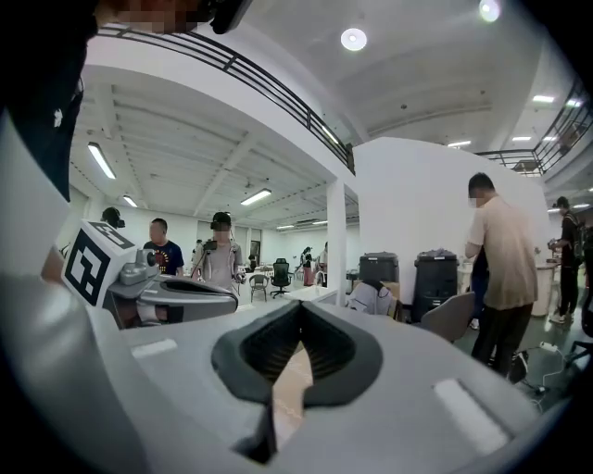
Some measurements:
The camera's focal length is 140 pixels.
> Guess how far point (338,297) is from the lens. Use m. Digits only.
2.004
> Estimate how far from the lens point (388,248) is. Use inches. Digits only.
92.0
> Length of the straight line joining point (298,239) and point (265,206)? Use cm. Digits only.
211.6
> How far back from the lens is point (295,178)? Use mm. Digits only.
2735
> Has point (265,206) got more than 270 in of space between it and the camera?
no
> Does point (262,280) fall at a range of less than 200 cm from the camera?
no
